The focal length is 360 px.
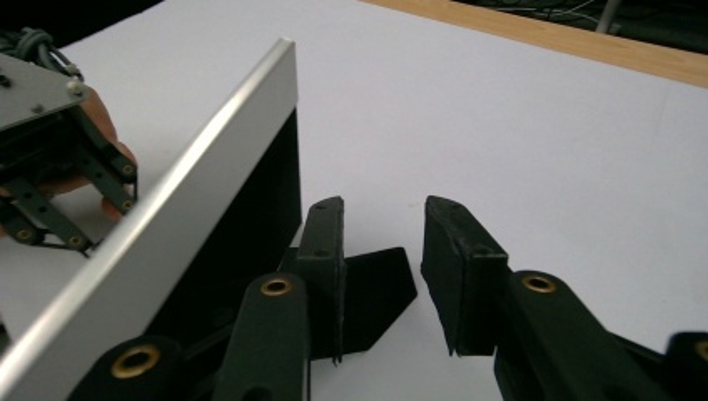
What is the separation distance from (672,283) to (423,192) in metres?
0.165

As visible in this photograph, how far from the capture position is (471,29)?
45.9cm

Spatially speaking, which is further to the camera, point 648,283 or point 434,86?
point 434,86

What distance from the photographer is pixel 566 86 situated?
1.139ft

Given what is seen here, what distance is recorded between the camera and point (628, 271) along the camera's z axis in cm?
22.9

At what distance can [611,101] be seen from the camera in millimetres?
328

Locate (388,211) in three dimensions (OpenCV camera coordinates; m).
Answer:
(0.026, 0.009, 0.277)

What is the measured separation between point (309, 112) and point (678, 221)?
0.307 meters

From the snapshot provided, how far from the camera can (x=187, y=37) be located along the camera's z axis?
1.603 feet

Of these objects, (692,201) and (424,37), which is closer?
(692,201)

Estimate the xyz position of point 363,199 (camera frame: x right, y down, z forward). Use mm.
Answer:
(8, 0, 286)

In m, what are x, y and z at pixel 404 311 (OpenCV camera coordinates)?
(0.032, 0.070, 0.228)

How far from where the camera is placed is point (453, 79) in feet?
1.220

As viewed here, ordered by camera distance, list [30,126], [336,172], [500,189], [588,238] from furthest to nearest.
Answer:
[336,172] > [500,189] > [588,238] > [30,126]

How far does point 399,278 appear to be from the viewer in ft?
0.787

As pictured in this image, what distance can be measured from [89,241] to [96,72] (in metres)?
0.346

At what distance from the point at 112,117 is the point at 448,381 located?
1.359 feet

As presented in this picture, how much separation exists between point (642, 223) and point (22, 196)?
1.260ft

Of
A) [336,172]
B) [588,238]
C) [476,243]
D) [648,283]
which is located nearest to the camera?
[476,243]

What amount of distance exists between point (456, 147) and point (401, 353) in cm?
17.7

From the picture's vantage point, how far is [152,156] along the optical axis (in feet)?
1.132

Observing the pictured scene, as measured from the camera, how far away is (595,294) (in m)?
0.222

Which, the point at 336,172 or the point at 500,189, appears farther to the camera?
the point at 336,172
